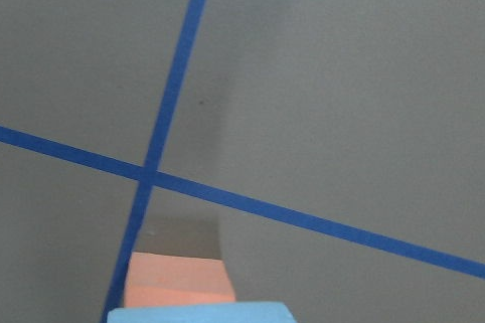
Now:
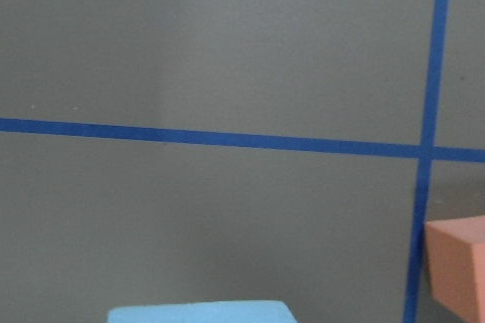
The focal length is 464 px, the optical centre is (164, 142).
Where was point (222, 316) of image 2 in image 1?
moved
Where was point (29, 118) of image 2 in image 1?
out of view
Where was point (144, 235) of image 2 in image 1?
out of view
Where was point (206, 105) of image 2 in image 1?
out of view
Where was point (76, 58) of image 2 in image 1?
out of view
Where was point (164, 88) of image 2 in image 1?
out of view
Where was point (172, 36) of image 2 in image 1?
out of view
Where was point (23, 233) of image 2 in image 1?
out of view
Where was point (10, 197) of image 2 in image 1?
out of view
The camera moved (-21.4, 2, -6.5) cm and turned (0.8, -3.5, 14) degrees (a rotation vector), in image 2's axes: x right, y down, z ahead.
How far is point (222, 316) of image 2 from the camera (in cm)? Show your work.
In image 1: it moved, so can't triangulate
Depth by eye ≈ 15.3 cm
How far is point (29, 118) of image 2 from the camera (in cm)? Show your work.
In image 1: out of view, so can't triangulate
Depth by eye ≈ 35.2 cm
